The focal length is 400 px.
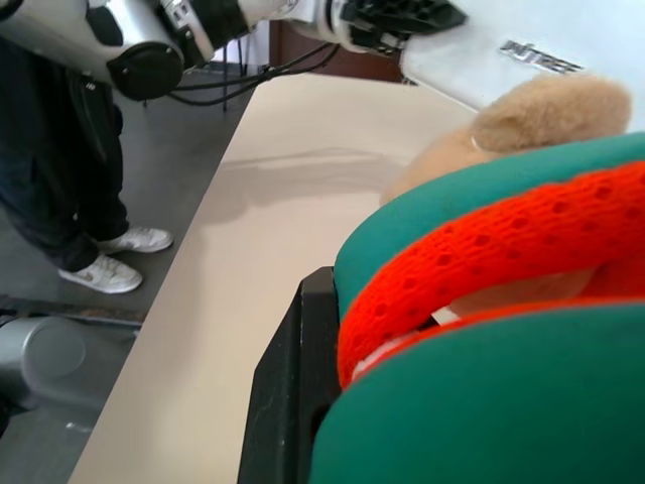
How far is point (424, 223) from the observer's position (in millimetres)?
65

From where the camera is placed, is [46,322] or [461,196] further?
[46,322]

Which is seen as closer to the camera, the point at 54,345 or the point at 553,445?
the point at 553,445

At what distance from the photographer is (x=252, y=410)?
67 mm

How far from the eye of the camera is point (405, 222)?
6.8cm

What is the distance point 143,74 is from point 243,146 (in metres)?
0.191

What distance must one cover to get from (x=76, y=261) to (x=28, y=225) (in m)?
0.158

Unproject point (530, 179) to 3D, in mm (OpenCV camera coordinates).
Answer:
(33, -9, 61)

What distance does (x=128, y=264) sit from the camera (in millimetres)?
1148

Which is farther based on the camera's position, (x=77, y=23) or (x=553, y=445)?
(x=77, y=23)

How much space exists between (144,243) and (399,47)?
104.8 centimetres

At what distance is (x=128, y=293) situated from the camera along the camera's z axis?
3.550 feet

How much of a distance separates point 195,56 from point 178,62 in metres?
0.024

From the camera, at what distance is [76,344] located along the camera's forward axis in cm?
39.1

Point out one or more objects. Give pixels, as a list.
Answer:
- orange mesh strap (485, 262)

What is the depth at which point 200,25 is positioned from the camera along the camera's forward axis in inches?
13.44

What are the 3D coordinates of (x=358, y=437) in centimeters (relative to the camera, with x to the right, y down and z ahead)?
(0.6, 2.8, 5.5)

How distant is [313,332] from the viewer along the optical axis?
2.66 inches
